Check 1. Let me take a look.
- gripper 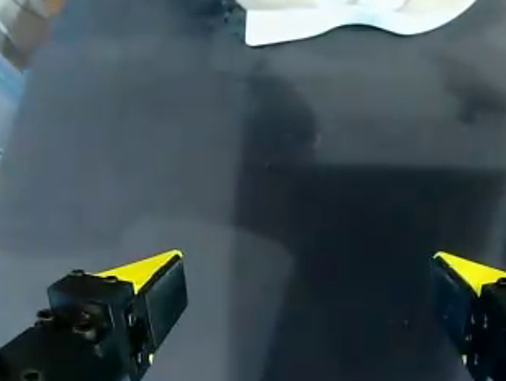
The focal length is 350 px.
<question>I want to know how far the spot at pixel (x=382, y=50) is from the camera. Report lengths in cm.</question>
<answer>about 29.2 centimeters</answer>
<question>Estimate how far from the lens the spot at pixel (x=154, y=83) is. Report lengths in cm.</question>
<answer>about 31.8 centimeters</answer>
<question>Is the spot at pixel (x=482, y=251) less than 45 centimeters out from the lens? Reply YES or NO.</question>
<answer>YES</answer>
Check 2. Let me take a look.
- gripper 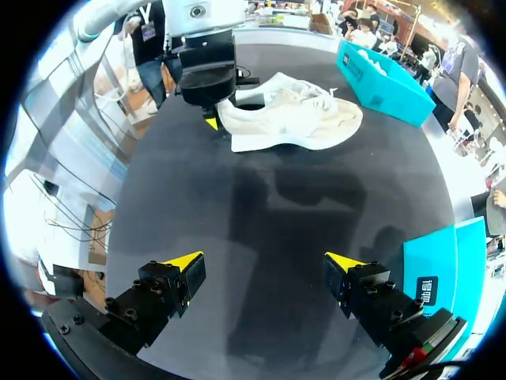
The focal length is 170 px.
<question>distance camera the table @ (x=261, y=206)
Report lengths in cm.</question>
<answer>about 28.3 centimeters</answer>
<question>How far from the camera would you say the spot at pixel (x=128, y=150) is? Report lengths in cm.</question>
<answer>about 105.3 centimeters</answer>
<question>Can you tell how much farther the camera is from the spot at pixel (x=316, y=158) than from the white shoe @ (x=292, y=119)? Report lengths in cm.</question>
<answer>about 4.9 centimeters</answer>
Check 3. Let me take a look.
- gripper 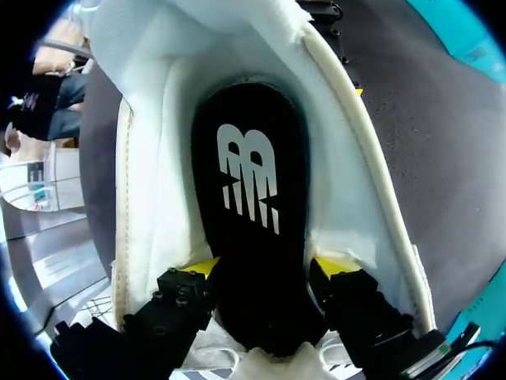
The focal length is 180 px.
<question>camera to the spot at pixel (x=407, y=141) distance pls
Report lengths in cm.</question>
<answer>about 9.4 centimeters</answer>
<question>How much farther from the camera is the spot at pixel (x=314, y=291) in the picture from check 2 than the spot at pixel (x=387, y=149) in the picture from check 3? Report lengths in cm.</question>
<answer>12.6 centimeters</answer>
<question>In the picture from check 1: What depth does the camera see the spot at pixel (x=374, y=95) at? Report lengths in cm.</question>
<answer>about 28.2 centimeters</answer>
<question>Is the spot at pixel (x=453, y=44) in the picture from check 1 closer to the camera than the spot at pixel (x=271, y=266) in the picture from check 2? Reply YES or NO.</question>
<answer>NO</answer>
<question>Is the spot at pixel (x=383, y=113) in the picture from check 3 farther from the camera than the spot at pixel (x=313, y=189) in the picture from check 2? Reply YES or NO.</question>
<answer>NO</answer>
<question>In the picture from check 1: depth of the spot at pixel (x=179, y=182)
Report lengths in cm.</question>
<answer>about 29.0 centimeters</answer>
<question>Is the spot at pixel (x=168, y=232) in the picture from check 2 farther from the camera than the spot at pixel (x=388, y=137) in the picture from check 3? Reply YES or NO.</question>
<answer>YES</answer>
